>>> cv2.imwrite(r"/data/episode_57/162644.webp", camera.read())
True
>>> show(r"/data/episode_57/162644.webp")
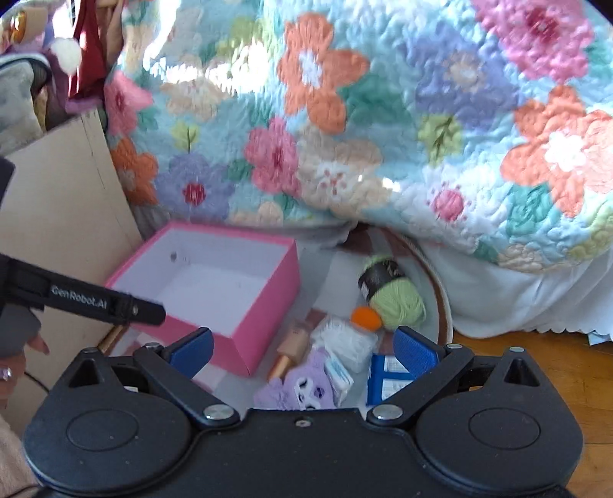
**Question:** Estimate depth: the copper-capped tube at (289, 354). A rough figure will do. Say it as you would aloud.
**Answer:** Thirty-seven centimetres

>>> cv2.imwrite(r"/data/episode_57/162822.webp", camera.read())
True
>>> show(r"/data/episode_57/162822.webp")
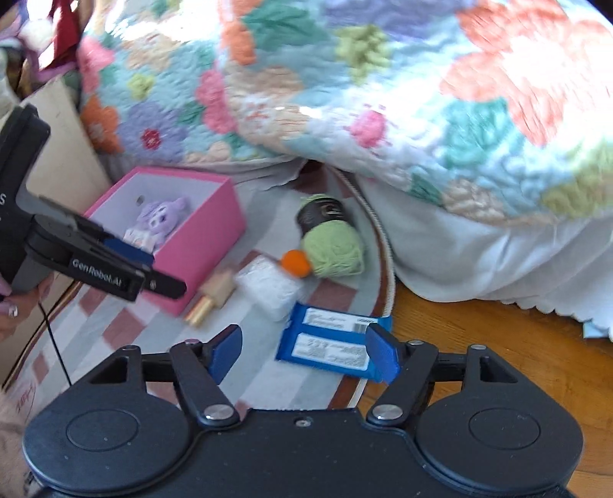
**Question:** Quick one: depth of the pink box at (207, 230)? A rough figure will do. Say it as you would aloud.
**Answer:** Thirty-nine centimetres

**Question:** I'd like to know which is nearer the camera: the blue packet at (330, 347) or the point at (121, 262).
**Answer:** The point at (121, 262)

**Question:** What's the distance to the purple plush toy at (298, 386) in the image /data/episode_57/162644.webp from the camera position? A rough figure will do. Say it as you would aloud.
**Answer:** Thirty-two centimetres

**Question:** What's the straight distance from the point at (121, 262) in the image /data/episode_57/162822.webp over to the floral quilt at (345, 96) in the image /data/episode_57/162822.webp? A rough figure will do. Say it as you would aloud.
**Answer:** Twenty-five centimetres

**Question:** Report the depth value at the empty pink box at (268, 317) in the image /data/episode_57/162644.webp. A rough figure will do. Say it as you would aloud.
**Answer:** Forty centimetres

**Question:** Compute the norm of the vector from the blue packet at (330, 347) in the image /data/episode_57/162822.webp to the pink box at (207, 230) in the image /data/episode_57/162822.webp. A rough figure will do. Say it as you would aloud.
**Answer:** Twenty-three centimetres

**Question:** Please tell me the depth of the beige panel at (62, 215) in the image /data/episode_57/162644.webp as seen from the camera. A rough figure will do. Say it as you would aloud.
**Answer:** Thirty-three centimetres

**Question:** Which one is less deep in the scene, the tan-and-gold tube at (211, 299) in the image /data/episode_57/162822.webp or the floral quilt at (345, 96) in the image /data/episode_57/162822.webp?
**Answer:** The floral quilt

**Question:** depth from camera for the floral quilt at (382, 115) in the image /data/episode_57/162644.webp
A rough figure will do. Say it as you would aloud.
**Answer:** Twenty-nine centimetres

